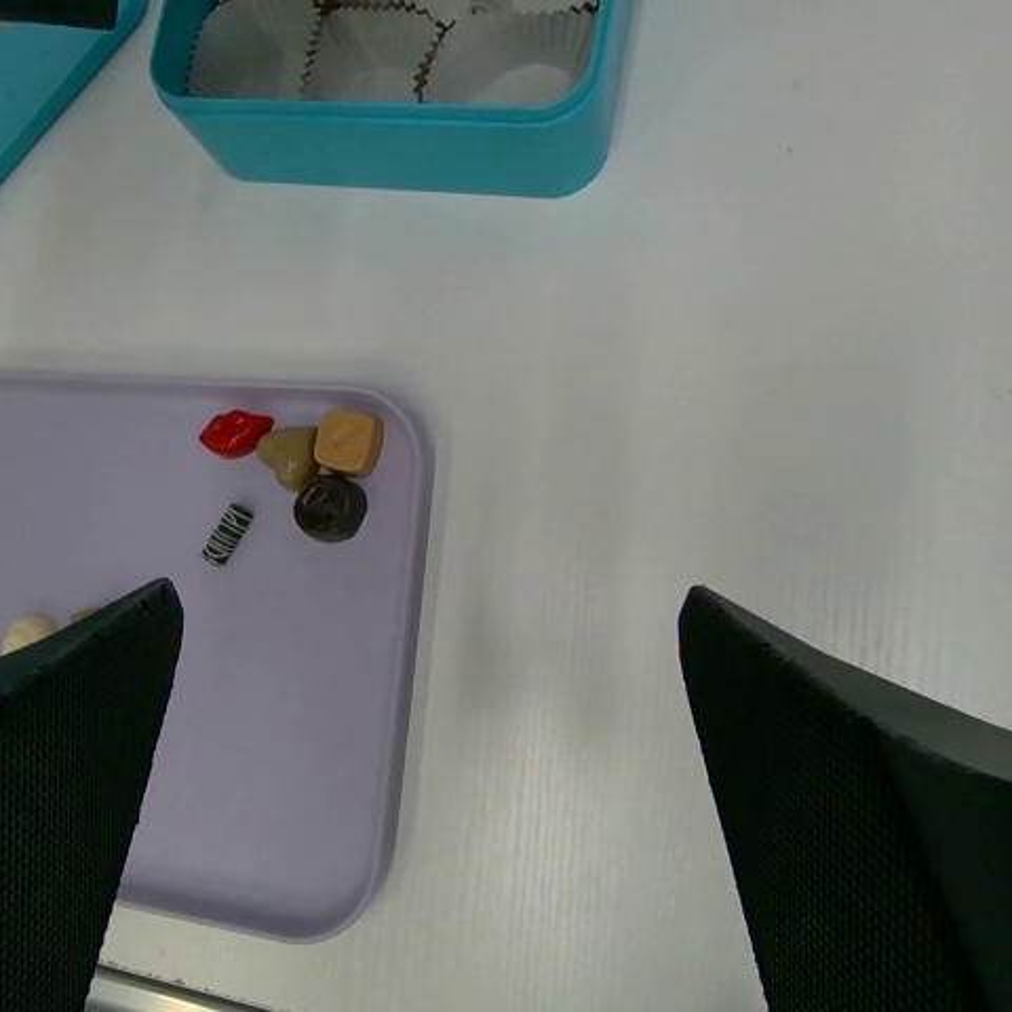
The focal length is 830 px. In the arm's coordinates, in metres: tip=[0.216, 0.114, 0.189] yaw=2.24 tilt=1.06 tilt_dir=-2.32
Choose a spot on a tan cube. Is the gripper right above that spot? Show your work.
Tan cube: pixel (348, 439)
Where the gripper would land: (552, 627)
Gap right in the image ≈ -0.079 m
Gap up in the image ≈ 0.074 m
Image right, in the arm's axes = (cos(yaw), sin(yaw)) = (cos(2.24), sin(2.24)) = (-0.620, 0.784)
Image up, in the arm's axes = (-sin(yaw), cos(yaw)) = (-0.784, -0.620)
Move = gap right · image right + gap up · image up = -0.079 · (-0.620, 0.784) + 0.074 · (-0.784, -0.620) = (-0.009, -0.108) m
New position = tip + move = (0.216, 0.114) + (-0.009, -0.108) = (0.207, 0.006) m
Length of the move = √((-0.009)² + (-0.108)²) = 0.108 m
Lined up (within 0.02 m)? 0.108 ≥ 0.02, so no
